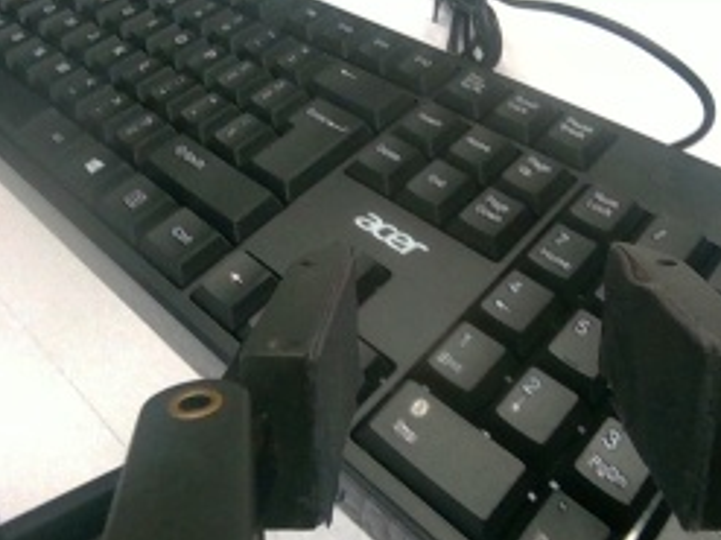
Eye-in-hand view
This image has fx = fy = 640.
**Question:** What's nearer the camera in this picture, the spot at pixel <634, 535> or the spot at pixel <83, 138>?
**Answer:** the spot at pixel <634, 535>

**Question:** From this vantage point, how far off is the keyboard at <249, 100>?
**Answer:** 218mm

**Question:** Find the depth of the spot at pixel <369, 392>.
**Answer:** 143mm

